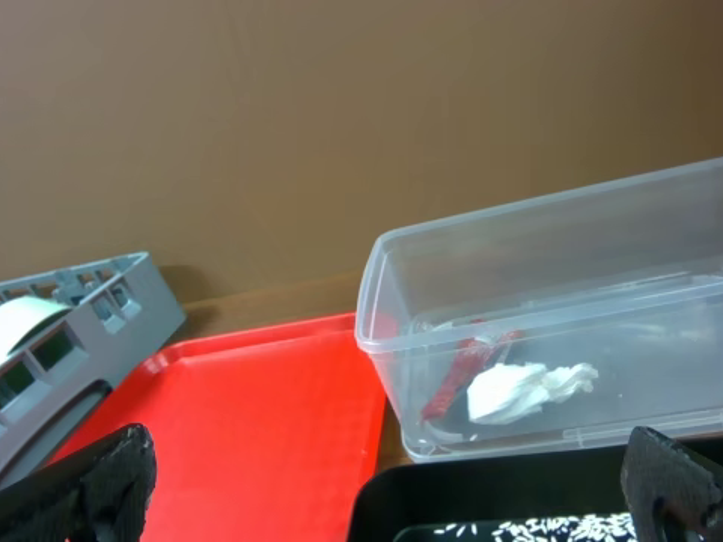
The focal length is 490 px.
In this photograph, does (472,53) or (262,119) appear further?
(262,119)

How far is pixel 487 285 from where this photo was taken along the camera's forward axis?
0.452m

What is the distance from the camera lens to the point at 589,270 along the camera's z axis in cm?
43.4

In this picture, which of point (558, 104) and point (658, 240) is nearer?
point (658, 240)

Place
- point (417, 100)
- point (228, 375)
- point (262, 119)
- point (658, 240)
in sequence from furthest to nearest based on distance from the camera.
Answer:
point (262, 119), point (417, 100), point (228, 375), point (658, 240)

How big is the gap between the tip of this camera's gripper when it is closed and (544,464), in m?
0.199

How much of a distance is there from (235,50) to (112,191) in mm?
257

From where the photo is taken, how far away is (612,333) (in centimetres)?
26.5

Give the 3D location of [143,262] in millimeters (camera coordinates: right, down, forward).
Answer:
(-269, -10, 620)

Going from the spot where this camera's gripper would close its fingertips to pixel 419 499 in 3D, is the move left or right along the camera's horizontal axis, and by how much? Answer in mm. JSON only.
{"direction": "right", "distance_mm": 28}

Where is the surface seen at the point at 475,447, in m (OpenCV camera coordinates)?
(0.075, 0.115, 0.314)

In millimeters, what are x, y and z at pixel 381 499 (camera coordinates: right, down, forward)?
(12, 128, 274)

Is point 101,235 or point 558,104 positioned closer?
point 558,104

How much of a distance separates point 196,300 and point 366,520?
51.2cm

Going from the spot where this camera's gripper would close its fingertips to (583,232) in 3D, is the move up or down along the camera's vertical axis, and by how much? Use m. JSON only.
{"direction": "up", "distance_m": 0.068}

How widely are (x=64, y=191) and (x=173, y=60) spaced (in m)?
0.247

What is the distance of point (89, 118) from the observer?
615mm

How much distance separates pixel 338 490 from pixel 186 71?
486 mm

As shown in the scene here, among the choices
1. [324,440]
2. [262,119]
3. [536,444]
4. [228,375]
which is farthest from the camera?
[262,119]

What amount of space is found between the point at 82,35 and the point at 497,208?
0.511 m

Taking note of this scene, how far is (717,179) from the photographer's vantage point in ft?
1.234

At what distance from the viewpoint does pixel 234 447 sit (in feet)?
1.300

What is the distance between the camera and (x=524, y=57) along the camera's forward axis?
507 millimetres

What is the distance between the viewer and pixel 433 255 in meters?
0.436

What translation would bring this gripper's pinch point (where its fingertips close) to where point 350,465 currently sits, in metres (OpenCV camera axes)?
(-0.012, 0.102, 0.247)

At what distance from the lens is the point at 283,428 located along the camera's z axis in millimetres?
399

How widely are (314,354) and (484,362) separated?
0.229 m
